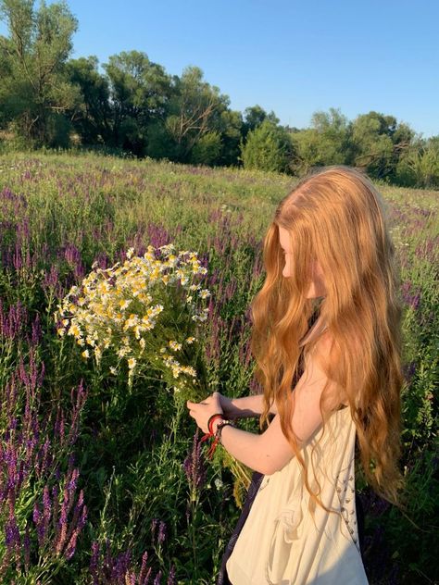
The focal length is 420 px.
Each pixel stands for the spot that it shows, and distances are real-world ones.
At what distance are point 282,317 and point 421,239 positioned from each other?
6078 millimetres

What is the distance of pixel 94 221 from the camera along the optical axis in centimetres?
546

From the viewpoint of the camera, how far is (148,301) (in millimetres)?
2037

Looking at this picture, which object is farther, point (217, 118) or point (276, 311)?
point (217, 118)

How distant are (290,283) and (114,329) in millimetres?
933

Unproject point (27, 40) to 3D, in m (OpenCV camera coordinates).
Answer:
(-12.01, -15.77, 26.05)

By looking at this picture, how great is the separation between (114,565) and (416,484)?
177 centimetres

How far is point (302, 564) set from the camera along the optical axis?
137 centimetres

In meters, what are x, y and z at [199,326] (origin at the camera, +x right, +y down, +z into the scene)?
(-0.12, 0.20, 2.42)

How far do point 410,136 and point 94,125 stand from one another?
40.6m

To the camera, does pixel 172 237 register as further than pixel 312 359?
Yes

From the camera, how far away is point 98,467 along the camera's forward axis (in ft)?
7.63

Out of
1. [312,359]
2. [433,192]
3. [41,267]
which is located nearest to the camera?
[312,359]

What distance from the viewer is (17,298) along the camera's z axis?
10.7 feet

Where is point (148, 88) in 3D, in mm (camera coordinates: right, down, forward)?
(-6124, -17652, 36031)

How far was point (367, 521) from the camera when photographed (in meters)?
2.15

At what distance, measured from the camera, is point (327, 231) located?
1.39m

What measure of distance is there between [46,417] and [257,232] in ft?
13.5

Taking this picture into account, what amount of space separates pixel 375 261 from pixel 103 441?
1884 millimetres

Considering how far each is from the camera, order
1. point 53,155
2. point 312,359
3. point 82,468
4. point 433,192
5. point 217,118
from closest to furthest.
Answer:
point 312,359 → point 82,468 → point 53,155 → point 433,192 → point 217,118

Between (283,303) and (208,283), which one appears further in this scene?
(208,283)

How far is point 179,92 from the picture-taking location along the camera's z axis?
3716 cm

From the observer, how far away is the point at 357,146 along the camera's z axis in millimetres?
46688
